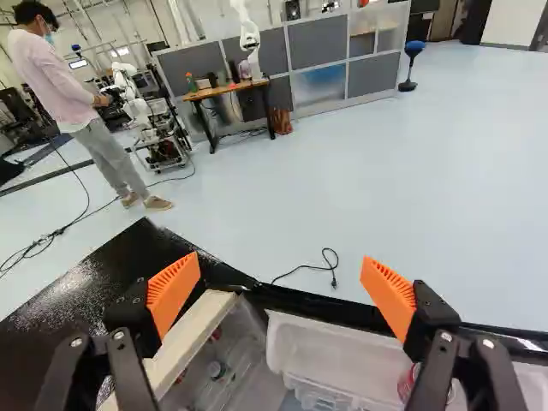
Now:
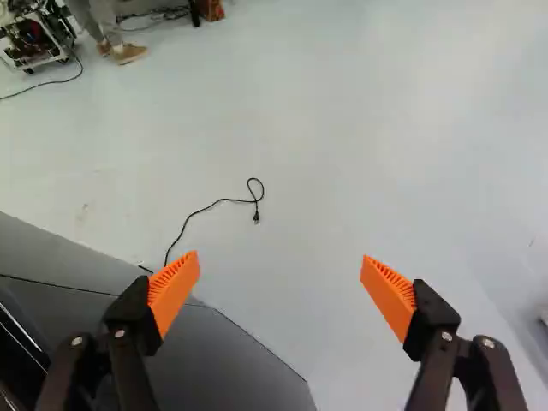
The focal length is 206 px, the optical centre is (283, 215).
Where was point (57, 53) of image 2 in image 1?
[180, 160]
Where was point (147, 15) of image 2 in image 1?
[237, 134]
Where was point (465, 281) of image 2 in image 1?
out of view
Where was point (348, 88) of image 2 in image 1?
[403, 172]
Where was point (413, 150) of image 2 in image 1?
[482, 222]
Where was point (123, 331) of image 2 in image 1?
on the gripper
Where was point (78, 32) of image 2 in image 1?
[192, 146]
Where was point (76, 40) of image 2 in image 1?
[191, 152]
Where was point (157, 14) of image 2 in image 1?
[244, 133]
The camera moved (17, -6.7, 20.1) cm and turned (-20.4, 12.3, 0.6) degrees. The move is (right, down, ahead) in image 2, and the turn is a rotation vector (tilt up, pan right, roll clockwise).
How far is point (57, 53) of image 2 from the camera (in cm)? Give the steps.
In image 1: (180, 160)
Lens distortion: too large to triangulate
Estimated depth: about 174.5 cm
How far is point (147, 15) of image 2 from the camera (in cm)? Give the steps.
In image 1: (237, 134)
Lens distortion: too large to triangulate
Estimated depth: about 226.1 cm
